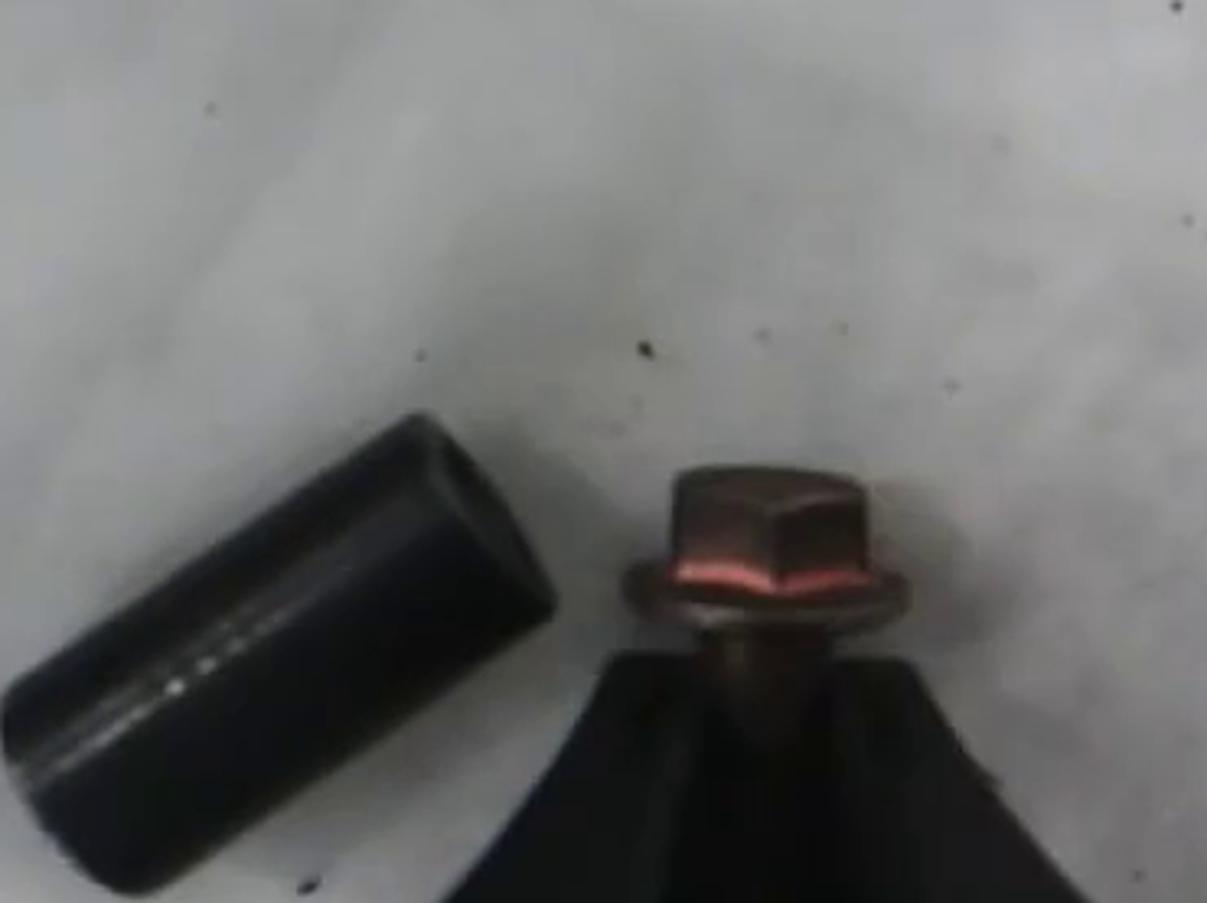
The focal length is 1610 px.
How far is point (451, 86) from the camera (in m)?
0.12
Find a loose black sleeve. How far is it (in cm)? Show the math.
Position in the image: (269, 647)
Edge pixels: (200, 558), (337, 760)
Size in the image = sqrt((337 - 200)**2 + (760 - 558)**2) = 244 px
Physical size ~ 1.6 cm
Distance = focal length * physical size / size in the image = 1610 * 1.6 / 244 = 10.6 cm
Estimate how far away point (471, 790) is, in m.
0.12
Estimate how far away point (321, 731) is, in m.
0.11
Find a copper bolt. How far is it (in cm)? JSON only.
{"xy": [771, 555], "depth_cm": 10.7}
